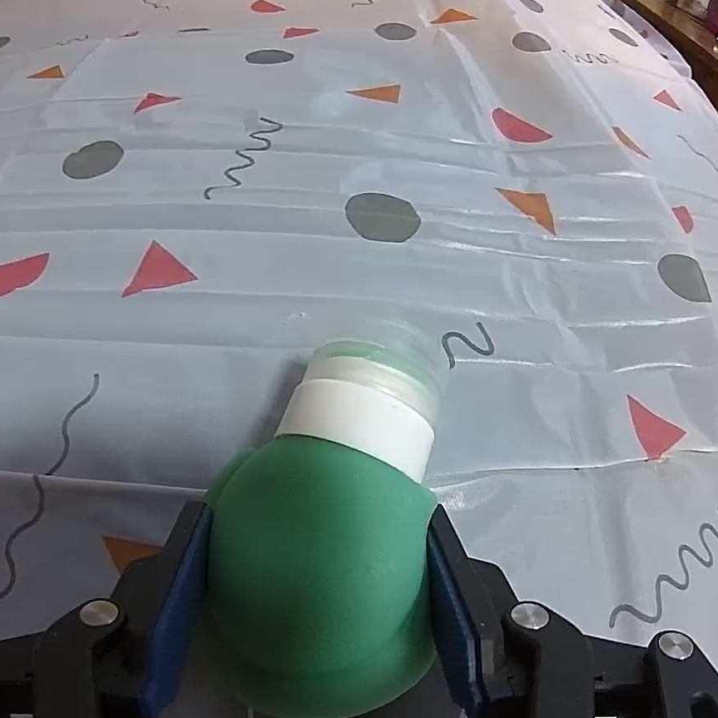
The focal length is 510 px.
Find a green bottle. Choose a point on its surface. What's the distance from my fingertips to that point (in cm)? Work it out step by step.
Where the fingertips would meet: pixel (316, 523), depth ≈ 12.9 cm
Green bottle: pixel (317, 617), depth ≈ 8.9 cm
Ahead = object depth - fingertip depth = 8.9 - 12.9 = -4.0 cm
Right of the fingertips ≈ 0.0 cm
Down from the fingertips ≈ 0.8 cm
Straight-line distance = sqrt(ahead^2 + right^2 + down^2) = sqrt((-4.0)^2 + 0.0^2 + 0.8^2) = 4.1 cm
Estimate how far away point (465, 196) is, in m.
0.212
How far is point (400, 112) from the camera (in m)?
0.247
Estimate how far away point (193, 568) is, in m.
0.093
